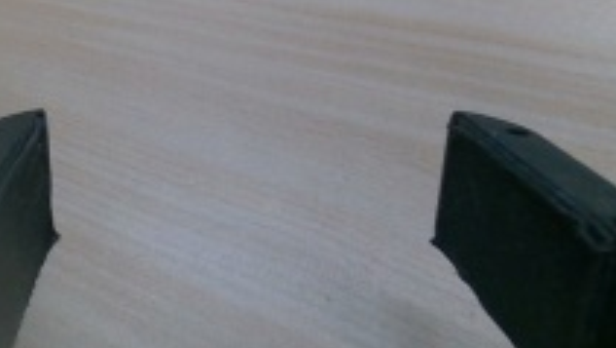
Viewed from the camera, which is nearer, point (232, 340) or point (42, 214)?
point (42, 214)

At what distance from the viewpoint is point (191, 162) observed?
0.527 feet

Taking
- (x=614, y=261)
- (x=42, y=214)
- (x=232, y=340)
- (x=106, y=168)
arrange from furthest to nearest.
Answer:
(x=106, y=168) > (x=232, y=340) > (x=42, y=214) > (x=614, y=261)

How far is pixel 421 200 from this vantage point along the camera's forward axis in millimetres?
154

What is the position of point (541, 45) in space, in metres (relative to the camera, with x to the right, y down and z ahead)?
(0.059, -0.033, 0.173)

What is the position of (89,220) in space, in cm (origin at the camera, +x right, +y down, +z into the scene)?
(-5.4, 1.2, 15.3)

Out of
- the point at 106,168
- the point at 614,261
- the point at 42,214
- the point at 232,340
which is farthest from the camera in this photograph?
the point at 106,168

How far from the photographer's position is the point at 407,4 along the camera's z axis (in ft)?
0.60

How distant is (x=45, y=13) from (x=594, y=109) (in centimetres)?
15.5

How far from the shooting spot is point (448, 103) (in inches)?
6.54

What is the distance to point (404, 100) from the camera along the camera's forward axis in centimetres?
16.7

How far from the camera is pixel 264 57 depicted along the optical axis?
0.577 feet

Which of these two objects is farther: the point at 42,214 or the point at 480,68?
the point at 480,68

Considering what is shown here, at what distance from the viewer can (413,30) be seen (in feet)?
0.58

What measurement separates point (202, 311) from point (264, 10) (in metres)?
0.09

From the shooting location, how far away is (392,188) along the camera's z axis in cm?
15.6

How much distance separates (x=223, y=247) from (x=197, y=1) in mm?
80

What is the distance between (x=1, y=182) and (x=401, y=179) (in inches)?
3.96

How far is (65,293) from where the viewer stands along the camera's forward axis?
144mm

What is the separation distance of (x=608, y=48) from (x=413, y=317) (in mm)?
87

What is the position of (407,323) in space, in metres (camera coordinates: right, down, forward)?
(0.020, 0.030, 0.141)

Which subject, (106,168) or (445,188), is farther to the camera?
(106,168)

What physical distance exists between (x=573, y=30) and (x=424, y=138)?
0.167 ft
